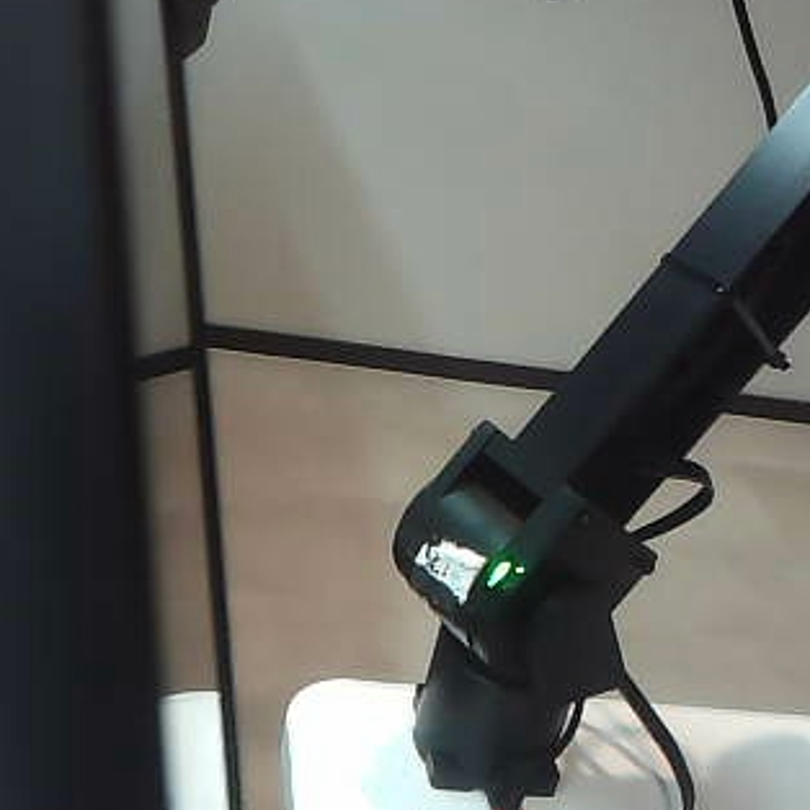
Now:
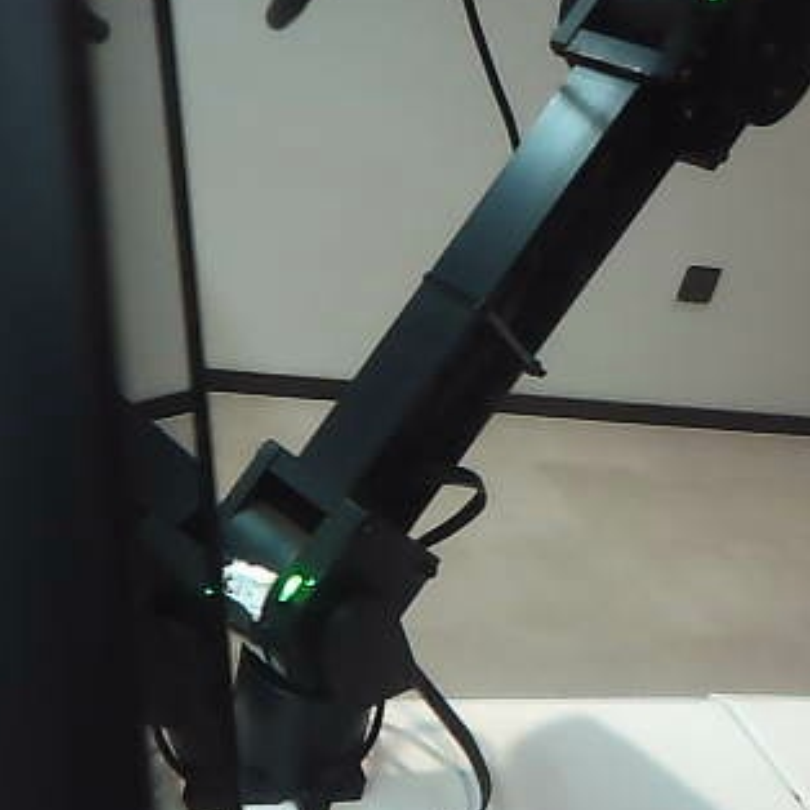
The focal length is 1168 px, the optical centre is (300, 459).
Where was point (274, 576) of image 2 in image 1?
[483, 560]
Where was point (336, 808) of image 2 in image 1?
[528, 802]
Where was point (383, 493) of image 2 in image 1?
[602, 483]
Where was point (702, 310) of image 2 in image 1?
out of view
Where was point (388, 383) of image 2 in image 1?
[615, 367]
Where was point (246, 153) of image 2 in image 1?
[446, 133]
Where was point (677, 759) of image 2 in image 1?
out of view
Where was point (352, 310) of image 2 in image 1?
[544, 297]
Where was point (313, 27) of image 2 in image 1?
[525, 4]
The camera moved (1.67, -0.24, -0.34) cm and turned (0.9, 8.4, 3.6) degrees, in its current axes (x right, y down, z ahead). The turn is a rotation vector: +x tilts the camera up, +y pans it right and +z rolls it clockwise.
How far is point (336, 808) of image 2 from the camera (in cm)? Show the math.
In image 1: (528, 802)
Lens distortion: small
With the camera's turn undone = (528, 802) rotated by (-0.9, -8.4, -3.6) degrees = (376, 806)
Shift in x = 376 - 336 = 40 px
Pixels from centre = 376 - 300 = 76 px
Depth = (focal length × move right - pixels from centre × move ahead) / shift = (1168 × 1.67 - 76 × (-0.34)) / 40 = (1950.56 - (-25.84)) / 40 = 1976.4 / 40 = 49.4 cm
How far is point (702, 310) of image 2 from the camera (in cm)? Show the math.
In image 1: out of view, so can't triangulate
Depth ≈ 258.1 cm
